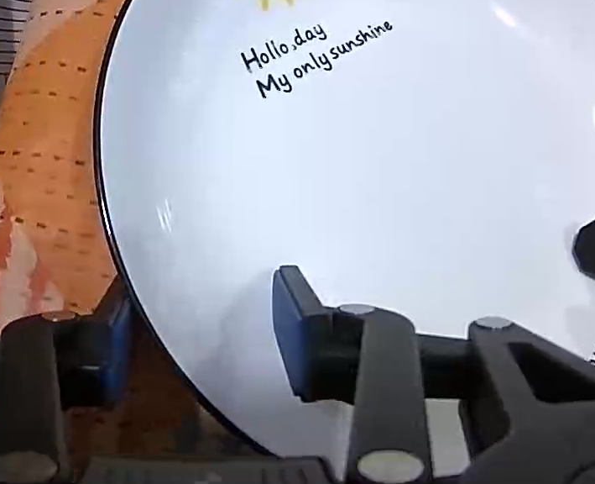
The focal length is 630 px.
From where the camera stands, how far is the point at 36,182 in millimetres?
169

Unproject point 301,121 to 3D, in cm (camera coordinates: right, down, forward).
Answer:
(0.1, -3.6, 18.4)

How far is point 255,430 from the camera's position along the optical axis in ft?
0.448

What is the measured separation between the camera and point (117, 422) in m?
0.163

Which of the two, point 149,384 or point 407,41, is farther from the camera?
point 407,41

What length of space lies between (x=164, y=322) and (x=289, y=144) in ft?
0.224

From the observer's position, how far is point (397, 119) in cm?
19.5

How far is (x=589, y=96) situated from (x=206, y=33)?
14.4 cm

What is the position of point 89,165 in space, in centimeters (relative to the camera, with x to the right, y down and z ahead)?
(-6.1, -2.2, 17.5)

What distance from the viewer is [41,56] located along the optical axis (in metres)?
0.177

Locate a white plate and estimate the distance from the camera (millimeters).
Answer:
(387, 144), 192 millimeters

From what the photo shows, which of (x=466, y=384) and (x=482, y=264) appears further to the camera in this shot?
(x=482, y=264)

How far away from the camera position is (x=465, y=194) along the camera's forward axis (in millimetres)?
198

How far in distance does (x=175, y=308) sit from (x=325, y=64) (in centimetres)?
9.2

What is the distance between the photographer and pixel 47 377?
80 mm

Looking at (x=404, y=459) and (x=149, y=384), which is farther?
(x=149, y=384)

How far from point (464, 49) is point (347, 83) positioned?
0.048 metres

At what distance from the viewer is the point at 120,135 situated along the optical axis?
14.8cm
